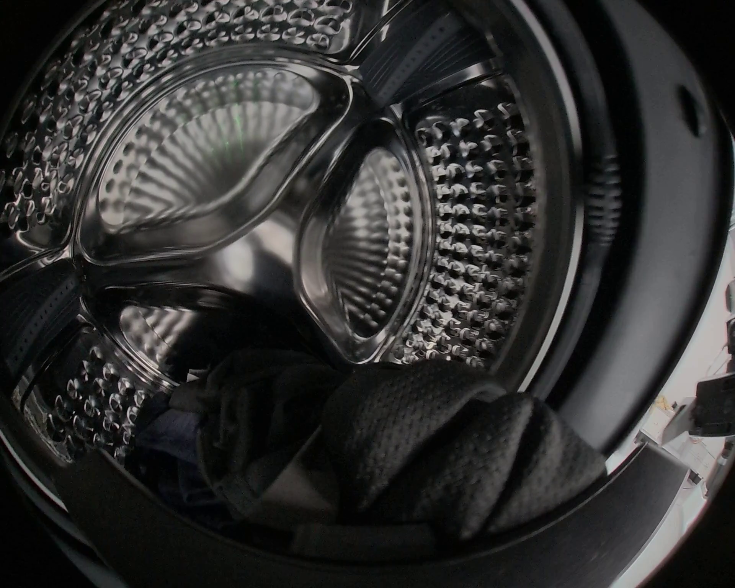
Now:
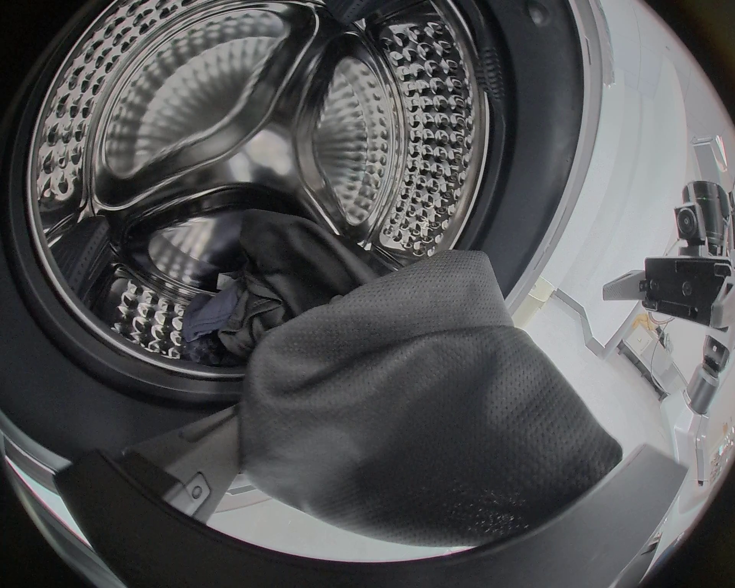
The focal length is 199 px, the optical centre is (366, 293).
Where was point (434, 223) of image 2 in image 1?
[457, 357]
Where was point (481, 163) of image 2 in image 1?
[550, 327]
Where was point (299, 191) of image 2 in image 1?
[298, 303]
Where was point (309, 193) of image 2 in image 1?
[310, 306]
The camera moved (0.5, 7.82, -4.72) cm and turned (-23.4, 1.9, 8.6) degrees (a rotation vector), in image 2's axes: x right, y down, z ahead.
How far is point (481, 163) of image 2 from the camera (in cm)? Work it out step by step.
Same point in image 1: (550, 327)
Lens distortion: too large to triangulate
Depth by eye: about 13.6 cm
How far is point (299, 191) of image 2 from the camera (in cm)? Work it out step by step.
Same point in image 1: (298, 303)
Lens distortion: too large to triangulate
Depth by eye: about 25.3 cm
